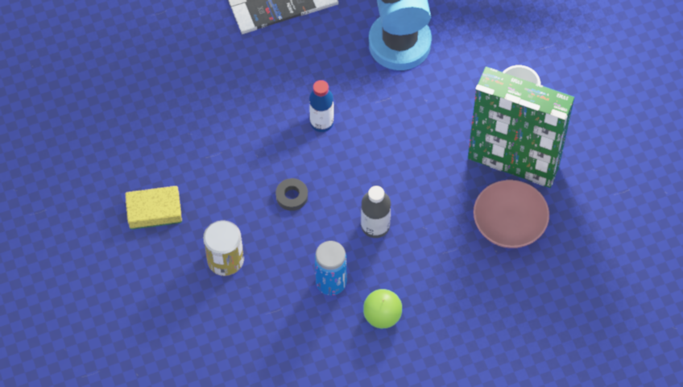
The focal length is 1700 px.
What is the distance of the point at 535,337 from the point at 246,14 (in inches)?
38.31

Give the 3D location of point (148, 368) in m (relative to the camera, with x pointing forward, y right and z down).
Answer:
(3.359, -0.382, 0.347)

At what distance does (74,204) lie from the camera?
3.53m

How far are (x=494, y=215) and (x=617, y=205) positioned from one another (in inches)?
10.18

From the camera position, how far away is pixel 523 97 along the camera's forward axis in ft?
10.89

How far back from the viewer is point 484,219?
3.50 metres

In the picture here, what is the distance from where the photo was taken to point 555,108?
330.6cm

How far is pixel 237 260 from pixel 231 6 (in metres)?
0.65

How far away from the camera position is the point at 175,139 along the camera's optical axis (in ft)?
11.82

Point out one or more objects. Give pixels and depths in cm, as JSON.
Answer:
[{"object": "bowl", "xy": [511, 214], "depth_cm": 351.2}, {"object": "bottle", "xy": [375, 213], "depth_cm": 340.1}]

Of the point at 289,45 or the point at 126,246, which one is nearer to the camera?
the point at 126,246

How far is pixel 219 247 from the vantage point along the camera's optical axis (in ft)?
11.03

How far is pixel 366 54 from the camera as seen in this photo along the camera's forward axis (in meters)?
3.70

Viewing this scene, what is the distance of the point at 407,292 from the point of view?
3.43 m

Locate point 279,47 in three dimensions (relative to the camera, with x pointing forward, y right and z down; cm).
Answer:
(371.2, -13.5, -32.0)

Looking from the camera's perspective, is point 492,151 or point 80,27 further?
point 80,27

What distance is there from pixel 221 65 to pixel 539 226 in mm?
779
